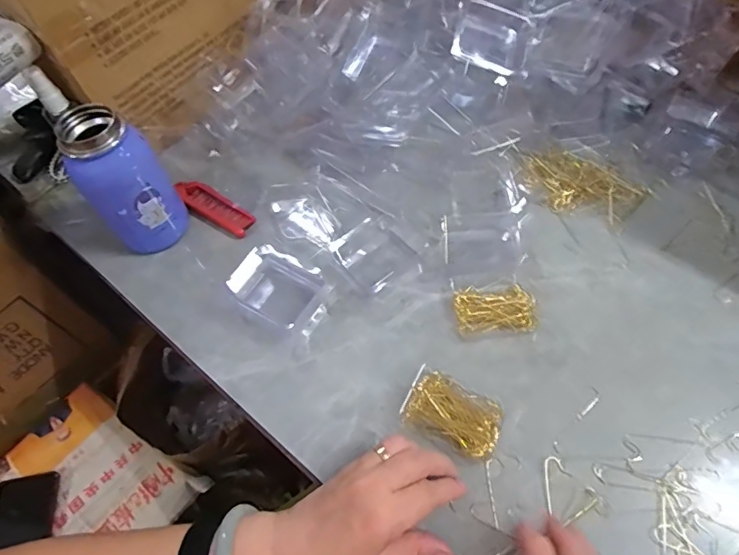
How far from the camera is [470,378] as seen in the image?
41.7 cm

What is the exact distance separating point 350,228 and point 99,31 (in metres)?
0.315

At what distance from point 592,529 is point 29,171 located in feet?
2.332

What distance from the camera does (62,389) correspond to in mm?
757

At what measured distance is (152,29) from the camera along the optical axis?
531mm

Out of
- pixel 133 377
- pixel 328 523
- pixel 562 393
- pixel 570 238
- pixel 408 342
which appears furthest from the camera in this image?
pixel 133 377

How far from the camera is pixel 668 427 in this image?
0.379 m

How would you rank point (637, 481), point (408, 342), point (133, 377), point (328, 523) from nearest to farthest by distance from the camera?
point (328, 523) < point (637, 481) < point (408, 342) < point (133, 377)

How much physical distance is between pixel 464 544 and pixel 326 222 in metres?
0.316

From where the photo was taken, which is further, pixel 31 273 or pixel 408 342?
pixel 31 273

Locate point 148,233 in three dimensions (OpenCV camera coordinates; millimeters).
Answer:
(-223, -44, 491)

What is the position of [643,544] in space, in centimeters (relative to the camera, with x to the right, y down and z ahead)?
(19.0, 18.6, 33.9)

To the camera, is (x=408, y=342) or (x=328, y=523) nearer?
(x=328, y=523)

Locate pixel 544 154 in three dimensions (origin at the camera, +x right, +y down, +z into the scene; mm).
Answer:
(193, -136, 537)

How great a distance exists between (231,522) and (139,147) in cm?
32.5

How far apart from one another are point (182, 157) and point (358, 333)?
14.24 inches

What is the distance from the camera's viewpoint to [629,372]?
1.325 feet

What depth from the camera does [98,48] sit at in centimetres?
49.2

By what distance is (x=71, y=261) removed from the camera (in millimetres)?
959

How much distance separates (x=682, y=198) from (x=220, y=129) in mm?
531

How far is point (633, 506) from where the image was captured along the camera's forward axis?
0.351 m

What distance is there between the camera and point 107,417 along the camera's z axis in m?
0.711

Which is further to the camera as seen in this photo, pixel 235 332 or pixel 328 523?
pixel 235 332
